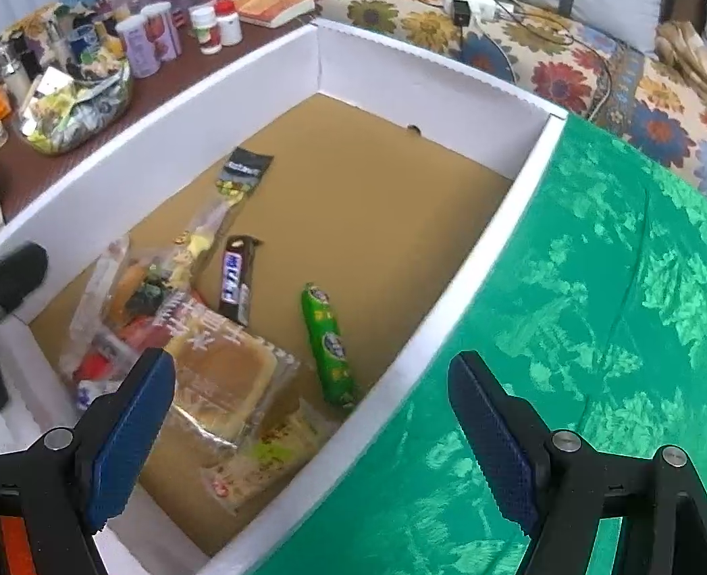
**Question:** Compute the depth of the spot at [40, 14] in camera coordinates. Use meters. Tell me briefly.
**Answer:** The range from the camera to the spot at [40, 14] is 0.746 meters.

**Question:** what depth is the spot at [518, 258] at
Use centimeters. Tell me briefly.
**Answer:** The spot at [518, 258] sits 37.2 centimeters from the camera.

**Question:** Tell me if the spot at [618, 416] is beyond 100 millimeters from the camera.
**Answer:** Yes.

